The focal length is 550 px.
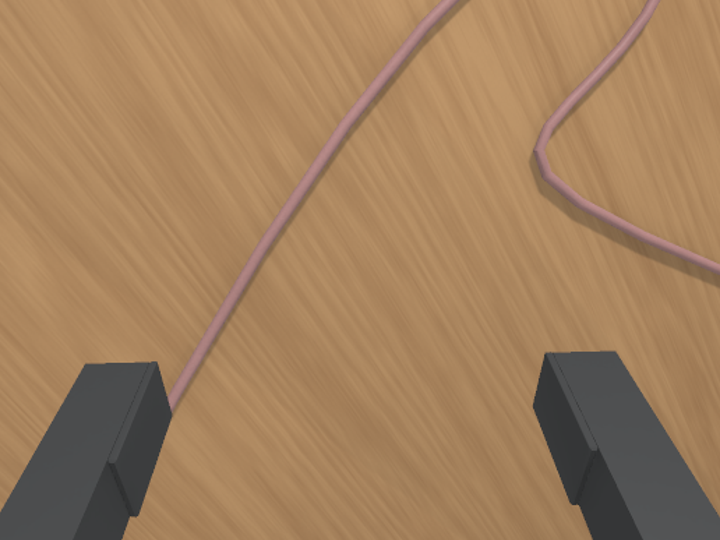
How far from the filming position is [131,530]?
0.18 m

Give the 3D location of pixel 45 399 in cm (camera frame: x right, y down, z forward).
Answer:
(-9.6, 4.0, 16.7)

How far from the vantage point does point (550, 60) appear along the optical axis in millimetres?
176

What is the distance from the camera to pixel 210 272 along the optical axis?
0.552ft

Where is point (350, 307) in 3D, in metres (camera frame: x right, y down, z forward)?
(-0.003, 0.012, 0.181)

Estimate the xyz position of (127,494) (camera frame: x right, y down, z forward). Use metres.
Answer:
(-0.036, 0.035, 0.085)

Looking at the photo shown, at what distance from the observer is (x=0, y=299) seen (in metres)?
0.16

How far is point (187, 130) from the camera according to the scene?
6.19 inches

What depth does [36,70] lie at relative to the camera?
0.477 feet

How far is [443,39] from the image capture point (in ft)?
0.55

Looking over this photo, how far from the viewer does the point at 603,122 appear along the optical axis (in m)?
0.18

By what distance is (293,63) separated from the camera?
159mm
